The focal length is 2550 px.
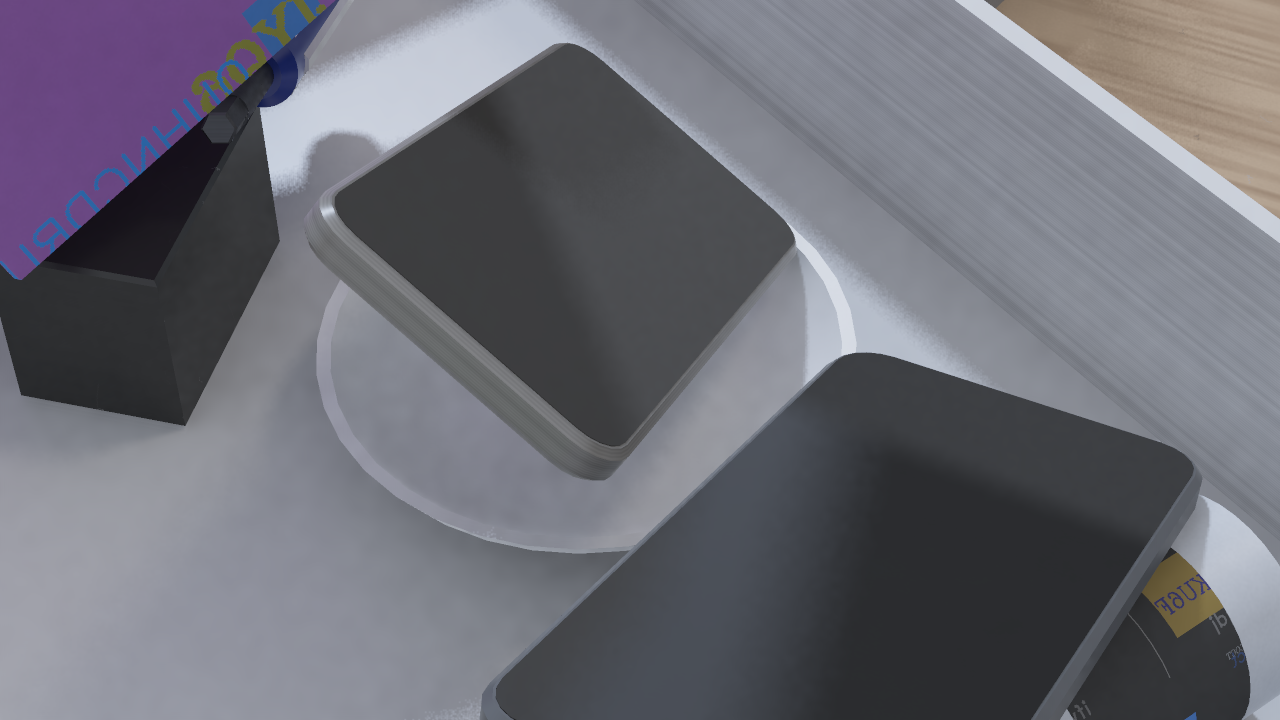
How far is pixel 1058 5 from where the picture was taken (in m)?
0.656

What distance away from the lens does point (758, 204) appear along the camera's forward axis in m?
0.552

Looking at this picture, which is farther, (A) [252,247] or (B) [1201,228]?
(A) [252,247]

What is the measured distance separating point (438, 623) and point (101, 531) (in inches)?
2.99

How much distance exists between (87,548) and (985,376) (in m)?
0.197

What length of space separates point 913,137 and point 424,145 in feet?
0.476

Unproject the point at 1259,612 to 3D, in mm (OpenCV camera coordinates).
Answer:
(113, 46, 466)

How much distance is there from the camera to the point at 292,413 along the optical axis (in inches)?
21.83

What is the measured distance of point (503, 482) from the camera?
1.755 feet

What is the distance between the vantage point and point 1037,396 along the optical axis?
556 millimetres

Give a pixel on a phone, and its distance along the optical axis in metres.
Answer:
(557, 254), 0.473 metres

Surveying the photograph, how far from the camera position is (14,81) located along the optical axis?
0.489 m

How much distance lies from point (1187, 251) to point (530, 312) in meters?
0.143

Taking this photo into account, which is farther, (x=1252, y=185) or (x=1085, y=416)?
(x=1252, y=185)

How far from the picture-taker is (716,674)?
39.3 cm

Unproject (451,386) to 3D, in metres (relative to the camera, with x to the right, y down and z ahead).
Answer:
(-0.041, 0.006, 0.554)

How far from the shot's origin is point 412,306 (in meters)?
0.429

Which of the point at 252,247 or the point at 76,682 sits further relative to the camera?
the point at 252,247
